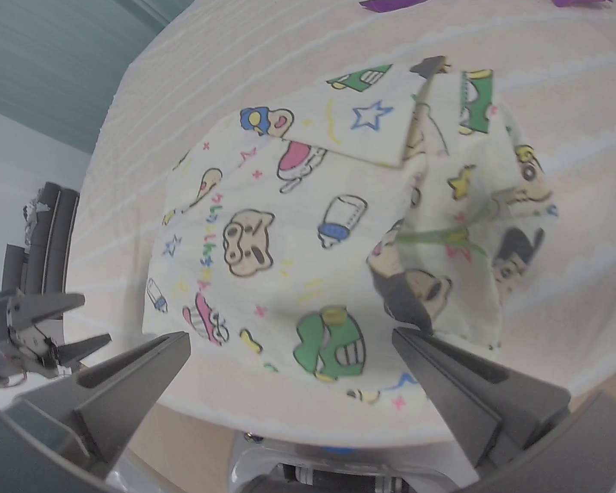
Is the gap between the camera and point <215, 272> smaller than 20 centimeters?
A. Yes B. No
A
Point <196, 401> from point <135, 209>, distance?
A. 30.9 centimeters B. 52.8 centimeters C. 10.5 centimeters D. 18.0 centimeters
A
Give me the depth of point <196, 401>.
A. 85.5 centimeters B. 40.7 centimeters C. 19.4 centimeters D. 9.2 centimeters
C
Find out if point <110, 67> is farther than 43 centimeters from the camera
A. Yes B. No
A
I'd like the distance from the camera to point <135, 209>.
A. 18.6 centimeters B. 51.3 centimeters C. 30.9 centimeters
C
Distance from camera to point <326, 50>: does it exceed 40 centimeters?
A. Yes B. No
B
